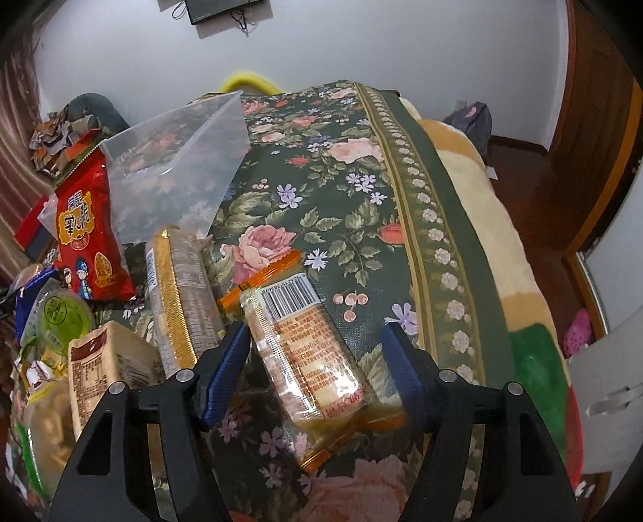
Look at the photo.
Input: what is distance of point <513, 286> to the camera
No need to be exact. Spell it out.
Output: Thirteen centimetres.
Input: depth from camera for point <481, 194>
No need to be exact. Spell it out.
Output: Nineteen centimetres.
Input: Is point <127, 286> nearer to the camera than point <152, 166>, or the other way round?
Output: Point <127, 286>.
Input: Point <103, 244> or point <320, 427>, which one's closer?
Output: Point <320, 427>.
Input: Estimate the distance between the camera and point <378, 223>. No need to be exact. Spell it out.
Output: Sixteen centimetres.
Input: Find the distance between point <103, 244> and point <320, 427>. No need to be exact. Spell it out.
Output: Seventeen centimetres.
Input: Using depth, how far is point <378, 223> from point <481, 194>? No need to be exact. Spell it out.
Output: Thirteen centimetres.
